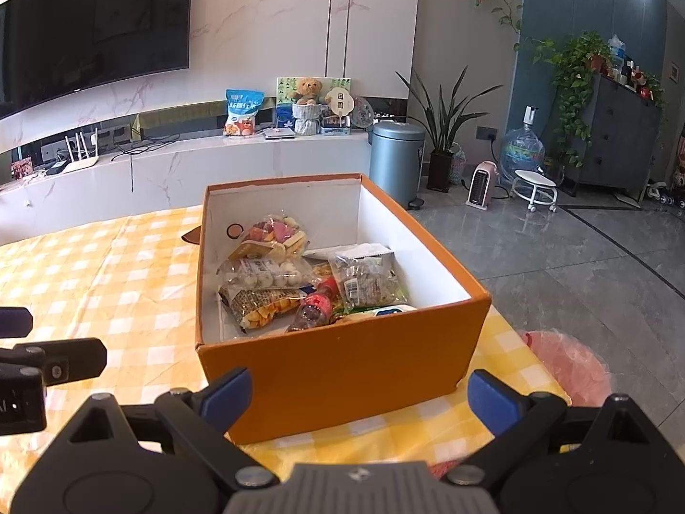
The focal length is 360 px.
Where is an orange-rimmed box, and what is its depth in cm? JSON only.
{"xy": [336, 373], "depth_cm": 24.3}
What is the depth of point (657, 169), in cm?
264.4
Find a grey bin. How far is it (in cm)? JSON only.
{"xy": [397, 143], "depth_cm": 149.3}
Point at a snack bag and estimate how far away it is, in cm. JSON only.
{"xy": [367, 282], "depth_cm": 37.1}
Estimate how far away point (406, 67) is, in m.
1.704
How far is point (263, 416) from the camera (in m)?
0.245
